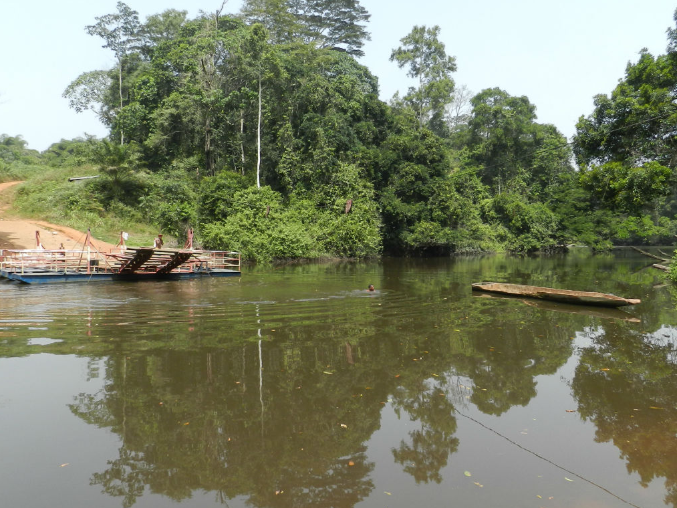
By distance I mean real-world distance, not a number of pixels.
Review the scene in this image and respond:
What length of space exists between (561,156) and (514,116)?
23.3 ft

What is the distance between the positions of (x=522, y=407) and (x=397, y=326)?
15.9ft

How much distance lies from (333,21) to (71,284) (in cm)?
4474

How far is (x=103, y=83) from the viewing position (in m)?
44.2

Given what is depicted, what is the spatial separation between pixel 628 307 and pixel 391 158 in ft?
85.8

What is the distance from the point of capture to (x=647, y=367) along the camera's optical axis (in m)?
7.82

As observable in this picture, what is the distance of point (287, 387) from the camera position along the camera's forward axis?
665cm

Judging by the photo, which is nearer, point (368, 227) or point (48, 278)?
point (48, 278)

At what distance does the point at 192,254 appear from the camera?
19.9 m

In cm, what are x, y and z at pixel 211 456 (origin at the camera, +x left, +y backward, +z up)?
(122, -472, -194)

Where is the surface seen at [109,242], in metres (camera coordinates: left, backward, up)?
(14.09, -30.17, 0.68)

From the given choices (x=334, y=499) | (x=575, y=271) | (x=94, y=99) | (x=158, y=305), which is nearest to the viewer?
(x=334, y=499)

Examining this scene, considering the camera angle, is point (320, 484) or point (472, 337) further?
point (472, 337)

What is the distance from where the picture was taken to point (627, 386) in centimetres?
689

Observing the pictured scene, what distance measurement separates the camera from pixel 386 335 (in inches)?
393

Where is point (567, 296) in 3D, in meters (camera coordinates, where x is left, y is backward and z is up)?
(-6.41, -13.70, -1.18)

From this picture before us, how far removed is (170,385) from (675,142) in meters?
24.3

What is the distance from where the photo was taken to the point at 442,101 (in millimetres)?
47429

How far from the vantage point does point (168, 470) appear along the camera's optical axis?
4.47 meters

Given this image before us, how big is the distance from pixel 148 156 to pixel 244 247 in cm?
1582

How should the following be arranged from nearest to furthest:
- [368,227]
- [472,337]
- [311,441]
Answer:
[311,441] → [472,337] → [368,227]

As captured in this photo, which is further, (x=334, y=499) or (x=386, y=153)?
(x=386, y=153)

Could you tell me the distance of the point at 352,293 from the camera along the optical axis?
52.6ft
